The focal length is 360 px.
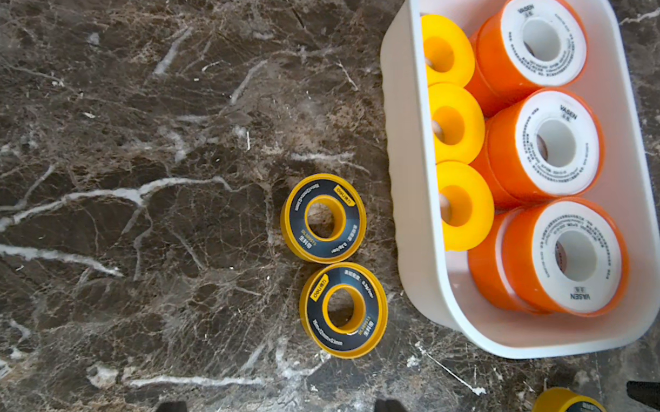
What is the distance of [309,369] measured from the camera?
237 millimetres

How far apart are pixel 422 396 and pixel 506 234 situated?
0.393ft

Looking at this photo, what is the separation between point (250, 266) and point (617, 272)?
24.1 cm

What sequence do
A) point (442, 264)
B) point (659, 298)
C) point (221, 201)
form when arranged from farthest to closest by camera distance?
point (659, 298)
point (221, 201)
point (442, 264)

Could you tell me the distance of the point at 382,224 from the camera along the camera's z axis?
0.899 ft

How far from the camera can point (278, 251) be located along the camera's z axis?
243mm

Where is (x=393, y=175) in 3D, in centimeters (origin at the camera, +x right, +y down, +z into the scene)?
(4.3, -2.0, 26.6)

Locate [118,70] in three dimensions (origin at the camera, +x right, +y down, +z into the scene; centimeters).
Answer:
(-14.1, -8.4, 22.5)

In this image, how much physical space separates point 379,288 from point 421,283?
1.06 inches

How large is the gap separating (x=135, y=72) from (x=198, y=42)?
4.8cm

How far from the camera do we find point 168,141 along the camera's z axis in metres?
0.228

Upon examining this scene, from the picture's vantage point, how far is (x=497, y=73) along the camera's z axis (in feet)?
0.922

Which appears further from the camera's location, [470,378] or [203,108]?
[470,378]

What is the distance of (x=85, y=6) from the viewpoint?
22.4 centimetres

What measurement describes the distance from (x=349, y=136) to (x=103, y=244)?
182 mm

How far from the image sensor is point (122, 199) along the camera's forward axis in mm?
213

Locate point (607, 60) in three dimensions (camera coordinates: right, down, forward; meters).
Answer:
(0.192, -0.096, 0.289)

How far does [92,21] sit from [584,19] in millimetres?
349

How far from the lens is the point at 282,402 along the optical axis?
228 mm

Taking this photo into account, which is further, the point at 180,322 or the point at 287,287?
the point at 287,287

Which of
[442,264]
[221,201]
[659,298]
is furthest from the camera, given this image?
[659,298]

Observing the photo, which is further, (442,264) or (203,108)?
(203,108)

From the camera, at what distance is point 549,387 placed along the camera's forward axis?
300mm
